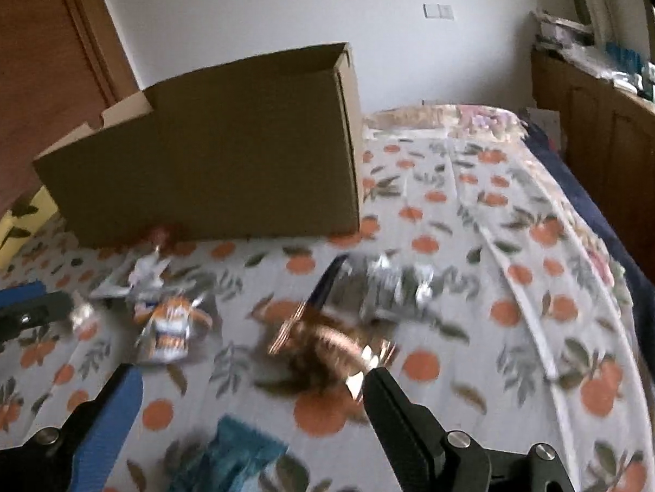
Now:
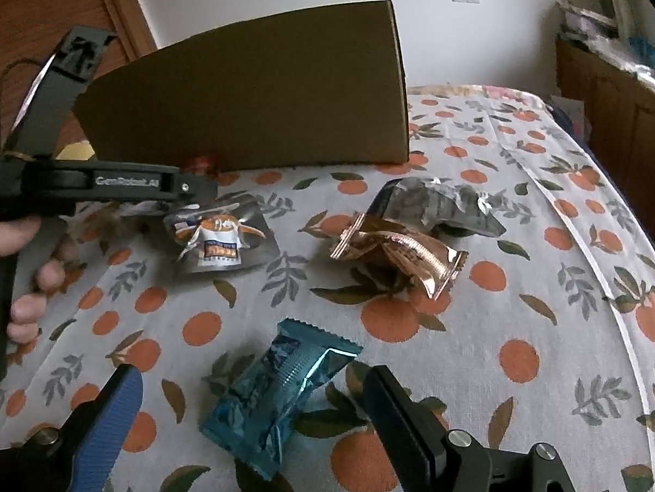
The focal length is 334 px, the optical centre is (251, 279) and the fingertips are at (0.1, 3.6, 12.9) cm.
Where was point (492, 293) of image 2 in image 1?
[423, 384]
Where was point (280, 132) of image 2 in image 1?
[232, 207]
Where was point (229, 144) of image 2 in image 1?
[186, 213]
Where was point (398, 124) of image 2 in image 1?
[347, 198]
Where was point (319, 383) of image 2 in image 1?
[249, 477]
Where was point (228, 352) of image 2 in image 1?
[179, 440]
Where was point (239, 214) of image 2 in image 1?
[194, 295]
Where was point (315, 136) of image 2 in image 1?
[266, 210]
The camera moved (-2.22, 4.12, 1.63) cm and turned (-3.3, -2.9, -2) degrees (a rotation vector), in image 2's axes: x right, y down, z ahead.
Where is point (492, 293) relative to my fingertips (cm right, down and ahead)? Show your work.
In image 1: (423, 384)
Lens distortion: too large to triangulate
Estimated depth: about 12.9 cm
Right of the camera: about 11.4 cm
Down from the camera: about 0.7 cm
From the fingertips = (right, down, depth) - fingertips = (11.4, 0.7, 12.9) - (0.1, 3.6, 12.9) = (11.3, -2.9, 0.0) cm
Is that point where the fingertips would close? no
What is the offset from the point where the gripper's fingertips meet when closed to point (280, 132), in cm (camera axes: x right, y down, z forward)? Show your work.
In image 1: (232, 207)
Lens distortion: too large to triangulate
Estimated depth: about 23.9 cm
Right of the camera: about 2.2 cm
Down from the camera: about -11.3 cm
From the fingertips = (right, down, depth) - fingertips = (2.2, -11.3, 23.9) - (0.1, 3.6, 12.9) = (2.1, -14.9, 11.0) cm
Is that point where the fingertips would close? no
